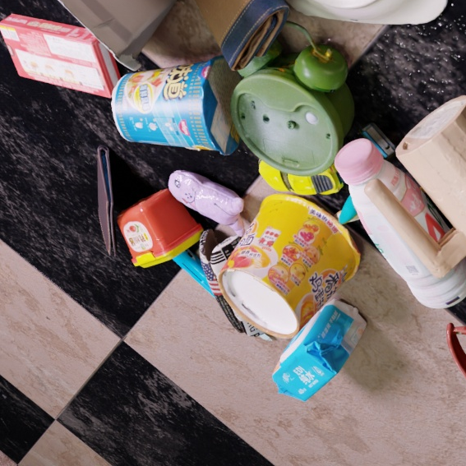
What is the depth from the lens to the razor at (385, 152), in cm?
75.7
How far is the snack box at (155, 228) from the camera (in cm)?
97.0
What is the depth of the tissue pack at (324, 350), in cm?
94.7
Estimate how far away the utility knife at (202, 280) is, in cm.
105.3
